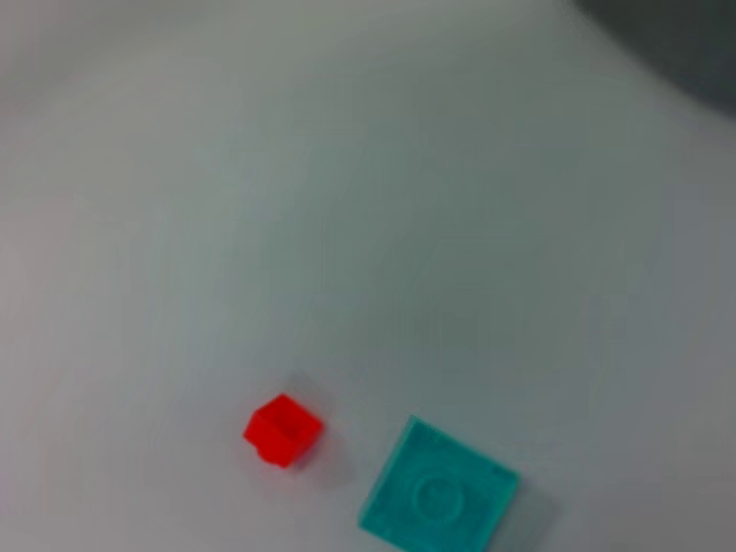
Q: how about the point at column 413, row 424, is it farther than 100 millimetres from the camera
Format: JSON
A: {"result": true}
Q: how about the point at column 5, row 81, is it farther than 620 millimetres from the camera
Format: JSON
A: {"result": false}
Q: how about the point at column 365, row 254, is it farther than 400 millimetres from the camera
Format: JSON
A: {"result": false}
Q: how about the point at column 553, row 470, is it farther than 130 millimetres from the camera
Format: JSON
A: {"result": true}
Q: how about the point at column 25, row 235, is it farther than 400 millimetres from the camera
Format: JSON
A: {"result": false}
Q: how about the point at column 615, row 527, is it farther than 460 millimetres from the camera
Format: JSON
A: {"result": false}
